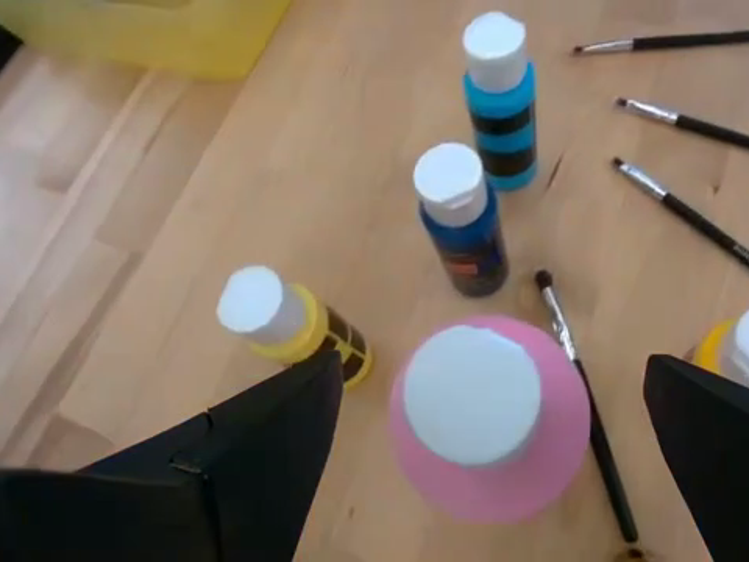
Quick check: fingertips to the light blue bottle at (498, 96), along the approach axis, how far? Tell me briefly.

Approx. 147 millimeters.

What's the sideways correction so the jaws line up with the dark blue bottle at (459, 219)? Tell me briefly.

Around 5 millimeters left.

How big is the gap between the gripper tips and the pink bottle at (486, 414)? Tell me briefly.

The gap is 15 millimeters.

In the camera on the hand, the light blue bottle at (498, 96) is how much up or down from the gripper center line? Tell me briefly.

Estimate: 58 millimeters up.

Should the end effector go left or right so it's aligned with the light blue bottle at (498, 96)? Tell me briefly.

Right.

